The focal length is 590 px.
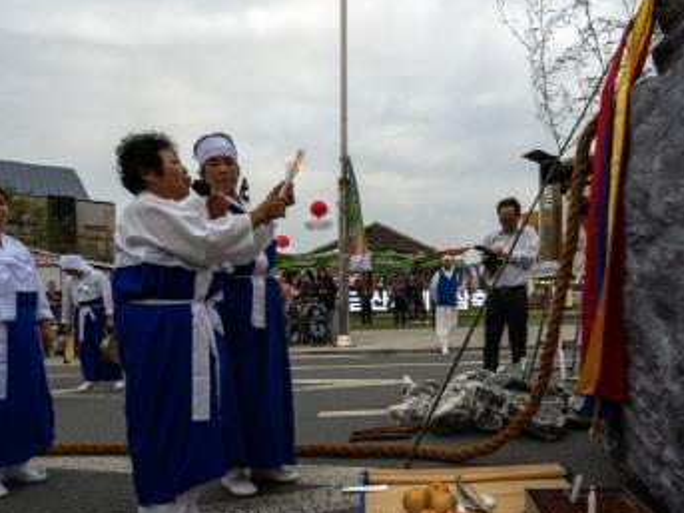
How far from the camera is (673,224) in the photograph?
2288 millimetres

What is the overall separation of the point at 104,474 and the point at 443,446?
7.53 ft

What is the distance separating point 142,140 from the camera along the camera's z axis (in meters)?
3.00

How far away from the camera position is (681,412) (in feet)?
7.33

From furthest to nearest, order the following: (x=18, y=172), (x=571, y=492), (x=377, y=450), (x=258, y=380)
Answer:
(x=18, y=172) → (x=377, y=450) → (x=258, y=380) → (x=571, y=492)

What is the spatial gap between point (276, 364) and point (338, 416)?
2.52 meters

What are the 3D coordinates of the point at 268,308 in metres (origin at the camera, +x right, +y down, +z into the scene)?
(-0.39, 0.30, 3.34)

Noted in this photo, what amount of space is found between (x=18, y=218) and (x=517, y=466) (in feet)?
117

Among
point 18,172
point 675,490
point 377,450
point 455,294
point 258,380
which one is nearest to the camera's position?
point 675,490

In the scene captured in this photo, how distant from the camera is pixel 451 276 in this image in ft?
40.2

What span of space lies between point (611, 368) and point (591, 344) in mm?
156

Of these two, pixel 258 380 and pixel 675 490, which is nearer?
pixel 675 490

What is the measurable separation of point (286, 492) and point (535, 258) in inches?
154

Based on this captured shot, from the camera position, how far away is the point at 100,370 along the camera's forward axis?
8021 mm

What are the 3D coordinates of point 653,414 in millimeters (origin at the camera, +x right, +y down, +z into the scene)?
(1399, 708, 2458)

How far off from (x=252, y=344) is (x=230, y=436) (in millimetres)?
542

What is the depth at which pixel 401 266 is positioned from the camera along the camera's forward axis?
23466 millimetres

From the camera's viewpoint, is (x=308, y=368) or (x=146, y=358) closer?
(x=146, y=358)

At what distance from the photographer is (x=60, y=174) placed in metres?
66.3

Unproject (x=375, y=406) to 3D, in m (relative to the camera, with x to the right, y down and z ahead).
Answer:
(0.37, 1.57, 6.05)

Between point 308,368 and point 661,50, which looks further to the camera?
point 308,368

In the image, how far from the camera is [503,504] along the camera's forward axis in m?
2.94

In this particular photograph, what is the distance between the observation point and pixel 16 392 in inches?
151
